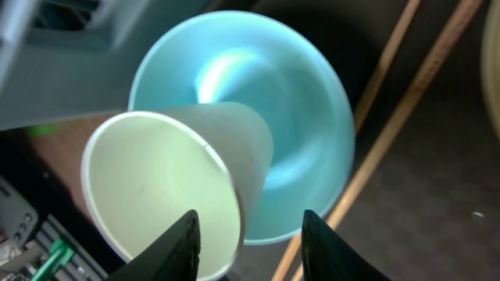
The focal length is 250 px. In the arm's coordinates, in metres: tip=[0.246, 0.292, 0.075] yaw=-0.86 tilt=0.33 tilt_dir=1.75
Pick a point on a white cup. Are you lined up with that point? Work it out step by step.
White cup: at (177, 160)
Spot straight below the gripper: (247, 232)
Offset right in the picture ≈ -0.055 m
Offset up in the picture ≈ 0.009 m
Picture right, in the arm's axes = (cos(yaw), sin(yaw)) = (cos(-0.86), sin(-0.86)) = (0.652, -0.758)
Picture up, in the arm's axes = (-sin(yaw), cos(yaw)) = (0.758, 0.652)
Move = offset right × picture right + offset up × picture up = -0.055 × (0.652, -0.758) + 0.009 × (0.758, 0.652) = (-0.029, 0.048) m
Goal = tip + move = (0.246, 0.292) + (-0.029, 0.048) = (0.217, 0.340) m
Length of the move = √((-0.029)² + 0.048²) = 0.056 m
Lined up (within 0.02 m)? 0.056 ≥ 0.02, so no
